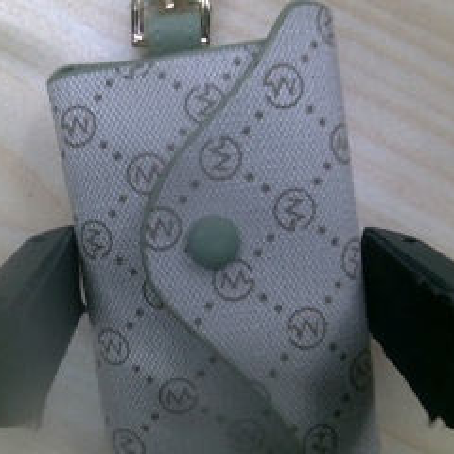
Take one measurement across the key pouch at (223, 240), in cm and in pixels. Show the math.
Physical span ≈ 5.8 cm
Endpoints: (83, 259), (355, 224)
Apparent span = sqrt((355 - 83)^2 + (259 - 224)^2) = 274 px
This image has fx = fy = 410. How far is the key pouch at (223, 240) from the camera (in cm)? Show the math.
Depth = focal length * physical span / apparent span = 410 * 5.8 / 274 = 8.7 cm
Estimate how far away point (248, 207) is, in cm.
8.1
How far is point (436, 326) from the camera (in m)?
0.066
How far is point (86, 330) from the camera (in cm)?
11.0
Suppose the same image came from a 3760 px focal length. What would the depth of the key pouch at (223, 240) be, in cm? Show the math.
Depth = focal length * physical span / apparent span = 3760 * 5.8 / 274 = 79.6 cm
